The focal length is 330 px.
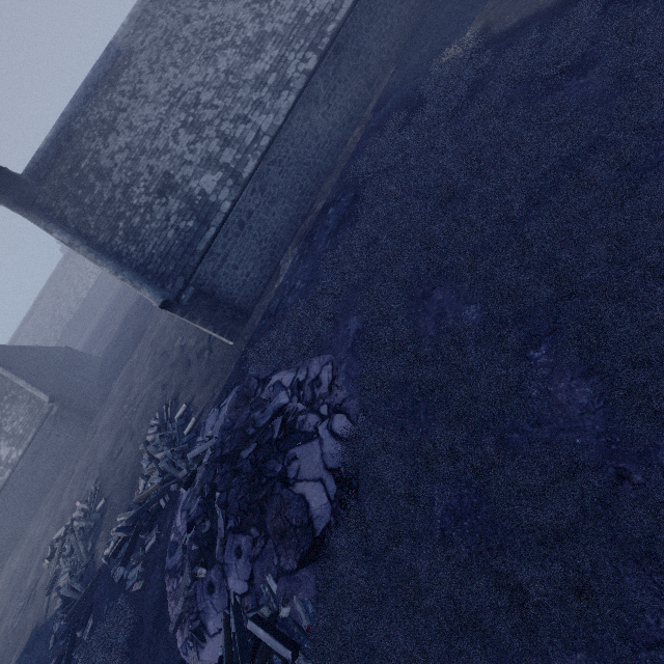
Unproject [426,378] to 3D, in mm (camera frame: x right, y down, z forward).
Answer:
(1820, 885, 6363)

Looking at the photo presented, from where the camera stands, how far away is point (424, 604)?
15.4ft

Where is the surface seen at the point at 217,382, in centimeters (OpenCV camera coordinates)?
(-465, 204, 1347)

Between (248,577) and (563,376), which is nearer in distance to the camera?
(563,376)

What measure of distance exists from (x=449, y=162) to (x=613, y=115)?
3362 mm

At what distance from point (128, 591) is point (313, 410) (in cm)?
959

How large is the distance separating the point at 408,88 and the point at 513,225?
9.99 m

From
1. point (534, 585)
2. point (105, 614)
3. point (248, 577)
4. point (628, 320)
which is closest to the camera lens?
point (534, 585)

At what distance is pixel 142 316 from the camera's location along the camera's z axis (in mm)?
30391

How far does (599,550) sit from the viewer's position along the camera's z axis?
3.79 metres

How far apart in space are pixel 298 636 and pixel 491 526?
4.20m

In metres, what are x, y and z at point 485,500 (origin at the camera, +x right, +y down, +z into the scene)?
(2.35, 2.59, 5.09)

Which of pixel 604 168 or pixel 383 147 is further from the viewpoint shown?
pixel 383 147

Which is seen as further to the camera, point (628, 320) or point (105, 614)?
point (105, 614)

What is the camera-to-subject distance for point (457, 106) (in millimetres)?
9789

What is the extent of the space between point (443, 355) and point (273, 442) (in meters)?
4.86

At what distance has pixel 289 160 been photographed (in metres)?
13.8

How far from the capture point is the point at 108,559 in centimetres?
1272

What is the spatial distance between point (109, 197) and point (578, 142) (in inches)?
611

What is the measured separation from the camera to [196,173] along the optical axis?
43.0ft

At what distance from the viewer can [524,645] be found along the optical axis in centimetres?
391

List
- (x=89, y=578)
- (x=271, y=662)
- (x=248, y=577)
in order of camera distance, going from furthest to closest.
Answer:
(x=89, y=578) > (x=248, y=577) > (x=271, y=662)

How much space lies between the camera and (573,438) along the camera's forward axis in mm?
4680
